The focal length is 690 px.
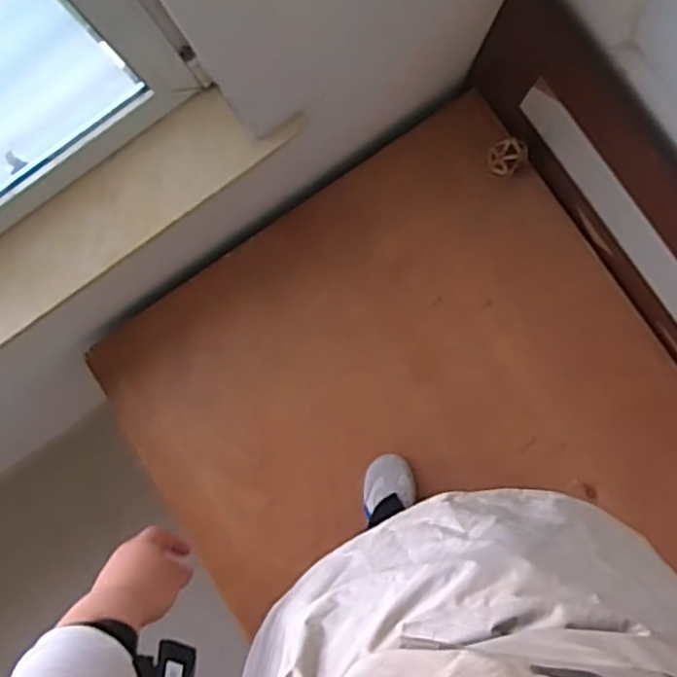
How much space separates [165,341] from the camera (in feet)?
4.615

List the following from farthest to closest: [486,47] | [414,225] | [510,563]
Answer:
[414,225], [486,47], [510,563]

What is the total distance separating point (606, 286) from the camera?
4.301ft

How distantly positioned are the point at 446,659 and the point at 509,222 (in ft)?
3.820

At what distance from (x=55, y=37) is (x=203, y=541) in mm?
952

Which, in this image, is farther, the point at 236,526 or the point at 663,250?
the point at 236,526

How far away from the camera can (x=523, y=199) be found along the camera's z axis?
135.0 cm

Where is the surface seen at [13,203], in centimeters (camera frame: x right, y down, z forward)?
(-52.0, -21.5, 110.9)

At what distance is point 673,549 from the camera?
1264mm

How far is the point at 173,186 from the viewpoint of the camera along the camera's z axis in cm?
117.9

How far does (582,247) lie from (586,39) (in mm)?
370

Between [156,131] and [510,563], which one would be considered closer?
[510,563]

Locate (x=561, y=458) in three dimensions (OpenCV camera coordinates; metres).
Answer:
(0.423, 0.228, 1.314)

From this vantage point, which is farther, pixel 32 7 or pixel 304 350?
pixel 304 350

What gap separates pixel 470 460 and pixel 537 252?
16.69 inches

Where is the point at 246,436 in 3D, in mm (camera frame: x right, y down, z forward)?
(-185, 197, 1395)

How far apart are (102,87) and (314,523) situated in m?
0.922

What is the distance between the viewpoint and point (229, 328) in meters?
1.435

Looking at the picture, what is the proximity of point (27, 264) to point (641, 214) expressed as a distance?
1059 mm

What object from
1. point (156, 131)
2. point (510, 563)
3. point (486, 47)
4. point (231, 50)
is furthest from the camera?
point (486, 47)

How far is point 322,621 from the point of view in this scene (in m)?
0.463

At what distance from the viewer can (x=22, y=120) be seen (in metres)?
1.220

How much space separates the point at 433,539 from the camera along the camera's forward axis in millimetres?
541
